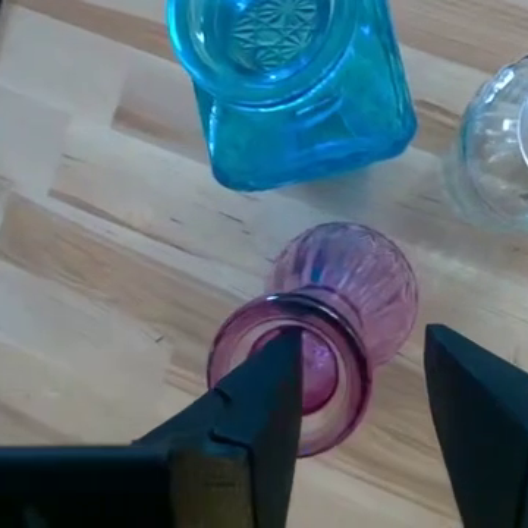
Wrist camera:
<question>I need the distance between the fingertips and the teal-blue vase seen at (289, 88).</question>
<answer>~0.062 m</answer>
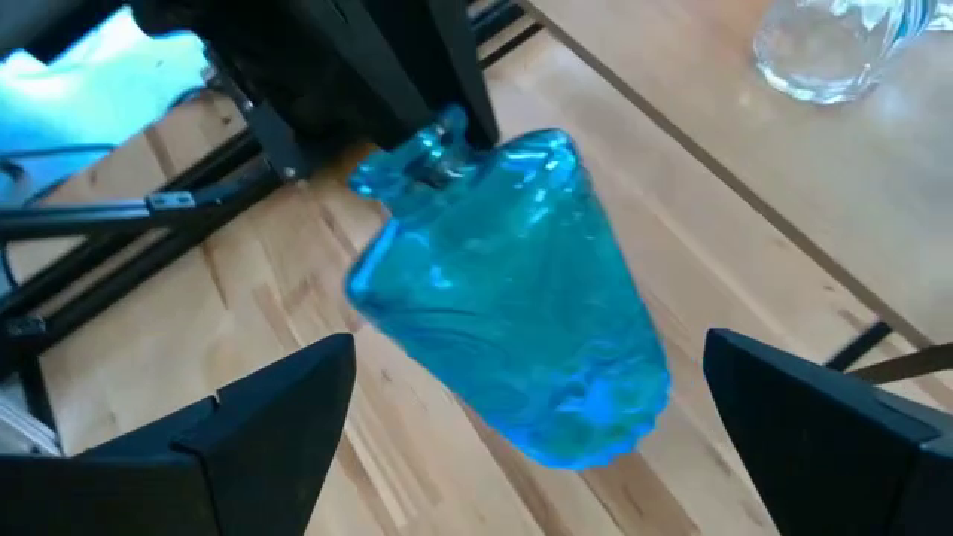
<question>I need the distance between the fingertips and the blue vase seen at (512, 298).</question>
<answer>~0.017 m</answer>
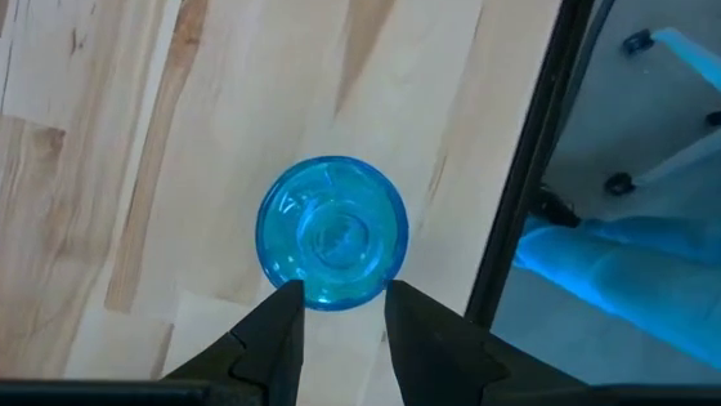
<question>I need the distance between the fingertips and the teal vase seen at (331, 232).</question>
<answer>~0.061 m</answer>
